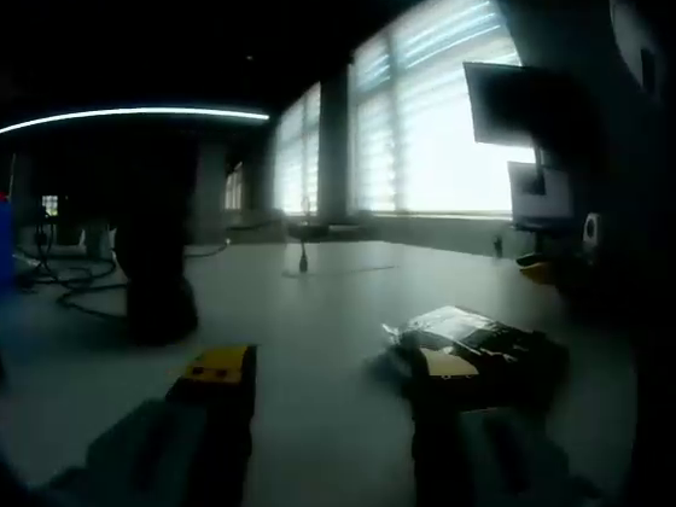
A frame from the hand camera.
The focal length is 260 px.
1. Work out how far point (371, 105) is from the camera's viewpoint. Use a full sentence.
The estimated depth of point (371, 105) from the camera is 2.22 metres.
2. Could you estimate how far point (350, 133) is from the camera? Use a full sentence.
The picture puts point (350, 133) at a depth of 2.52 metres.
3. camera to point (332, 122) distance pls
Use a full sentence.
Relative to the camera, point (332, 122) sits at a depth of 2.79 metres.
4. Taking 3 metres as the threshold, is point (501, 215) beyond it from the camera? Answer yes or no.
No.
